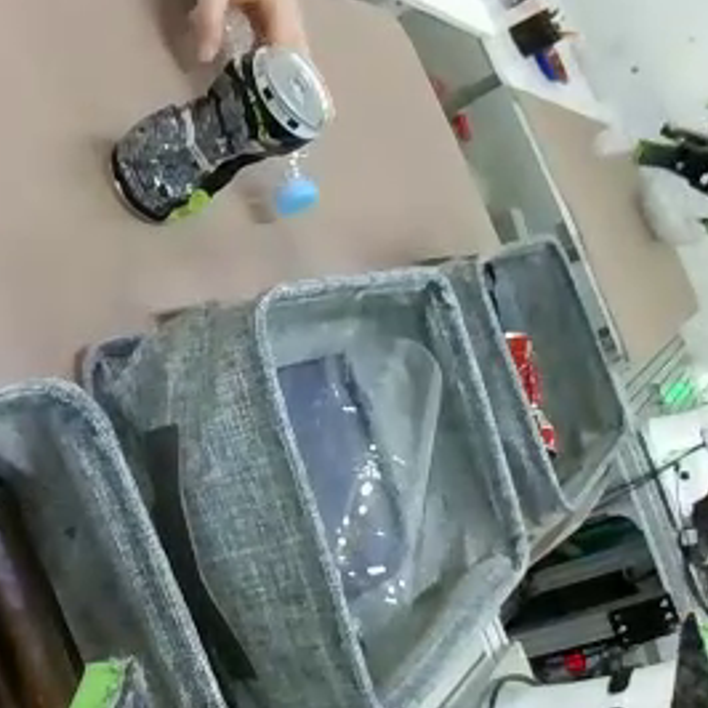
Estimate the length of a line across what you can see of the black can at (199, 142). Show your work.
Physical span ≈ 13.5 cm
Edge pixels: (117, 190), (318, 74)
Span in pixels = √((318 - 117)² + (190 - 74)²) = 232 px
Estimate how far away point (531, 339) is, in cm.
96.4
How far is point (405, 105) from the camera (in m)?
0.988
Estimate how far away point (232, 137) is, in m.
0.513
